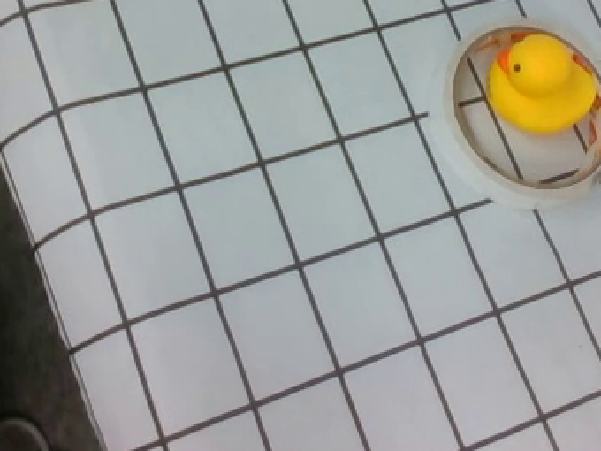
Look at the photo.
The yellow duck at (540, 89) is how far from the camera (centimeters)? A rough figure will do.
about 48 cm
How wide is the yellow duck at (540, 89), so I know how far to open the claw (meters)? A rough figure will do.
about 0.05 m
